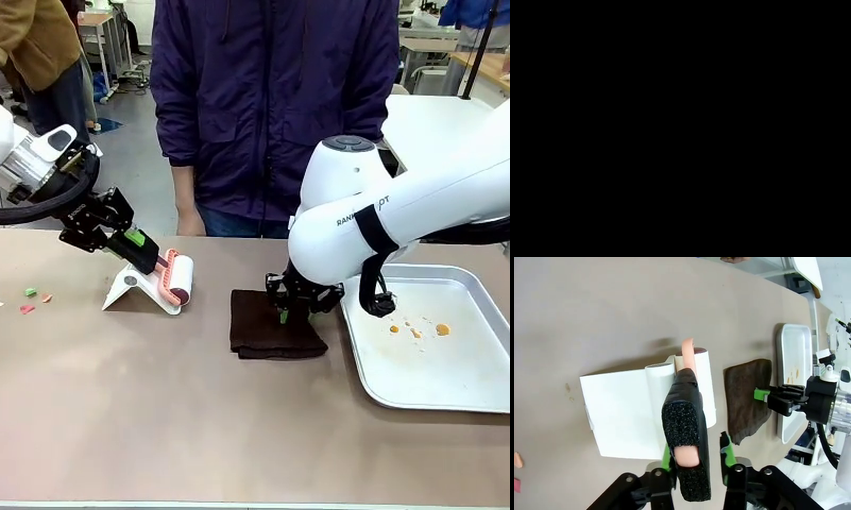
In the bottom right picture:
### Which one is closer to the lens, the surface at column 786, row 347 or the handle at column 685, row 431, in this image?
the handle at column 685, row 431

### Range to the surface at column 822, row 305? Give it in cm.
162.6 cm

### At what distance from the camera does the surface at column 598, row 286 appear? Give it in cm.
19.1 cm

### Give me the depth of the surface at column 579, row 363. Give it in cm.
19.3 cm

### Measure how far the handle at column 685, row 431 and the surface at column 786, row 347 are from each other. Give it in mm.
526 mm

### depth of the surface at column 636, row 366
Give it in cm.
23.8 cm

